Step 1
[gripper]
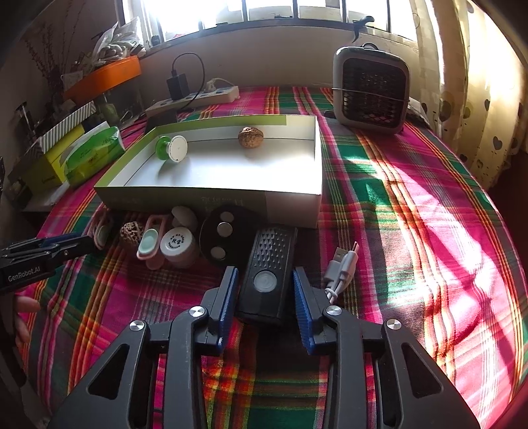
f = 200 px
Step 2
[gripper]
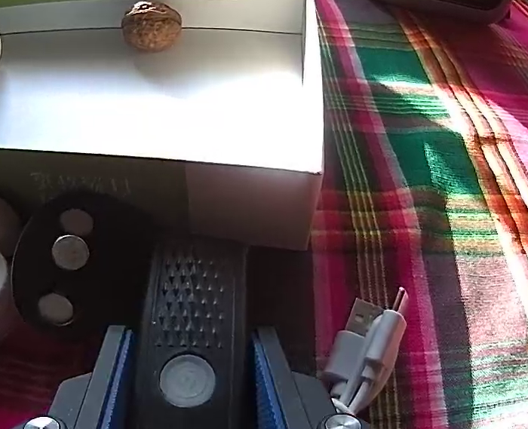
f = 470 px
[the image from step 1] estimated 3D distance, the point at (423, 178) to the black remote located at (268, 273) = 22 centimeters
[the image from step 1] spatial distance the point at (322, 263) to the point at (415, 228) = 10 centimeters
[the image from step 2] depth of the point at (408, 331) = 14 centimeters
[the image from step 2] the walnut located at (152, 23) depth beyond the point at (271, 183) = 8 centimeters
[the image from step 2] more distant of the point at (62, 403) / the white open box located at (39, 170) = the white open box located at (39, 170)
